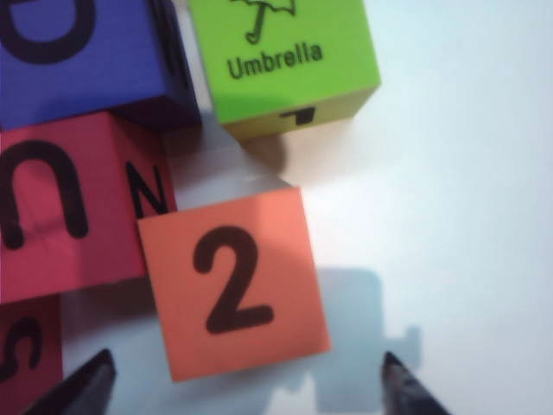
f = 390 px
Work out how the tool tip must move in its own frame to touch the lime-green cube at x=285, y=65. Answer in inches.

right 0.4 in, then up 2.4 in, then forward 2.2 in

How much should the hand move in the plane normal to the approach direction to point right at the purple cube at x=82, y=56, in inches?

left 2.0 in, then up 2.4 in

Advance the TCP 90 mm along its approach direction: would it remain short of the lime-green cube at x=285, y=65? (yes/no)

no

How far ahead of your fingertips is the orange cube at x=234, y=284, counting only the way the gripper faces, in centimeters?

2.7 cm

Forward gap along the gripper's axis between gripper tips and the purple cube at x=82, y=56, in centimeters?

5.7 cm

